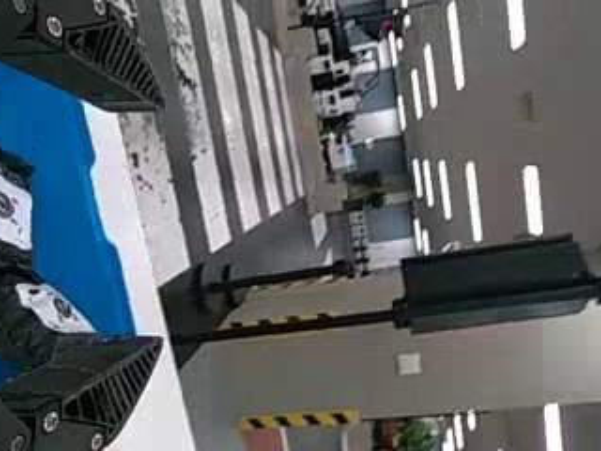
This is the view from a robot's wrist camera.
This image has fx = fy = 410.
the surface at (149, 186) camera depth	2.1 m
the surface at (509, 386) camera depth	2.4 m
the surface at (314, 230) camera depth	7.0 m
the surface at (263, 108) camera depth	4.7 m
the surface at (226, 395) camera depth	2.6 m
the surface at (367, 205) camera depth	12.5 m
spatial distance the surface at (263, 108) to the surface at (509, 386)	3.7 m
